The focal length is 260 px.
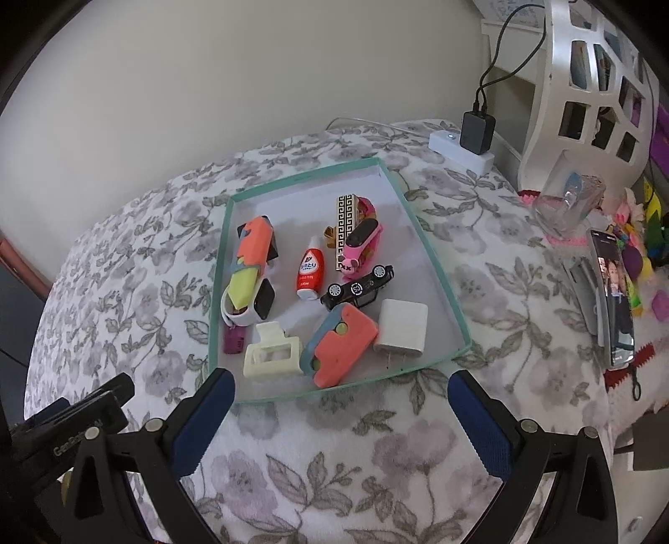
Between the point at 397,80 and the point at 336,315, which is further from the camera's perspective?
the point at 397,80

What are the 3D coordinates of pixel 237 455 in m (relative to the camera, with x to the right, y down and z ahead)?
(-0.094, 0.148, 0.191)

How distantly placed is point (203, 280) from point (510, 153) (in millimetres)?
582

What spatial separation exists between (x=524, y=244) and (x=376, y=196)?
0.675ft

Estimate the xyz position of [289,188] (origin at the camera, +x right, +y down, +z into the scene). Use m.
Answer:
(-0.072, -0.157, 0.352)

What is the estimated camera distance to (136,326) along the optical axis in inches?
11.35

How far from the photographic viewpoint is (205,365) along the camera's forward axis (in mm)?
244

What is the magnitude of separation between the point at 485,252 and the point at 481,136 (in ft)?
0.64

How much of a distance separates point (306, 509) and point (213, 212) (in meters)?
0.43

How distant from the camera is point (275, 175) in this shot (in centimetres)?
39.9

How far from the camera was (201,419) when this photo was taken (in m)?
0.07

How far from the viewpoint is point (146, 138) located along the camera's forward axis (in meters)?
0.42

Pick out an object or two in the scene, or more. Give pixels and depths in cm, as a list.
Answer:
- long orange-and-yellow toy [251,262]: 22.8 cm
- tray [435,268]: 23.6 cm

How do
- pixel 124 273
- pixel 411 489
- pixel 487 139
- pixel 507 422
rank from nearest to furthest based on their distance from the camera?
pixel 507 422 → pixel 411 489 → pixel 487 139 → pixel 124 273

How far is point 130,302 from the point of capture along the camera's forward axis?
31.4 cm

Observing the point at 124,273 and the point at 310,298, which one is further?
the point at 124,273

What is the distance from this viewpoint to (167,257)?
1.141 feet

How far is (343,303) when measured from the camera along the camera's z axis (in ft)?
0.69
